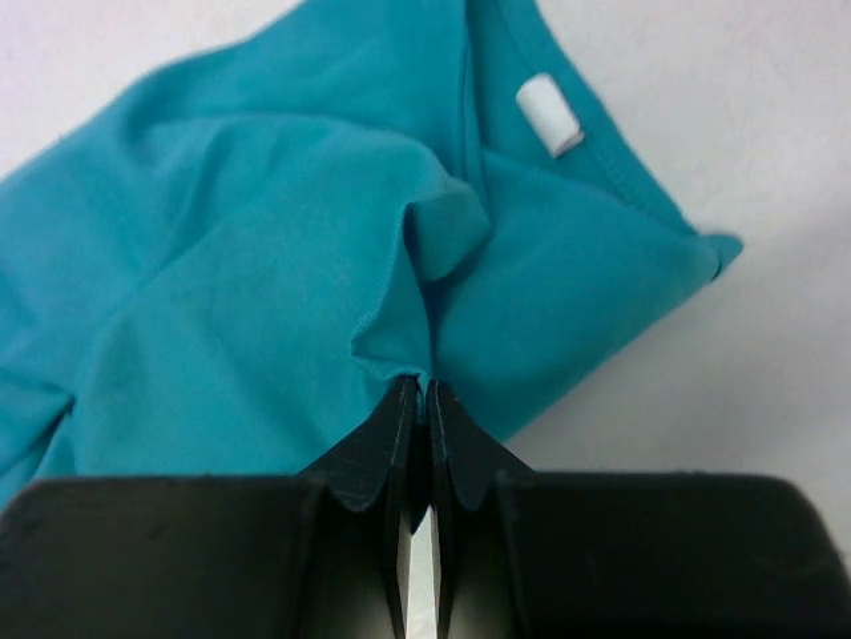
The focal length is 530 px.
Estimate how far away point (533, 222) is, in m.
0.174
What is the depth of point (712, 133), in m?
0.172
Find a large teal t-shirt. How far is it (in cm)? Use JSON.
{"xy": [323, 209], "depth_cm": 17.7}
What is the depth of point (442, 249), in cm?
17.4
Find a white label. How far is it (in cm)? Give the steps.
Pixel: (541, 103)
Edge pixels: (528, 80), (569, 146)
Size in pixels = sqrt((569 - 528)**2 + (146 - 80)**2) = 78 px
Physical size ~ 2.8 cm
Depth = focal length * physical size / size in pixels = 530 * 2.8 / 78 = 19.0 cm
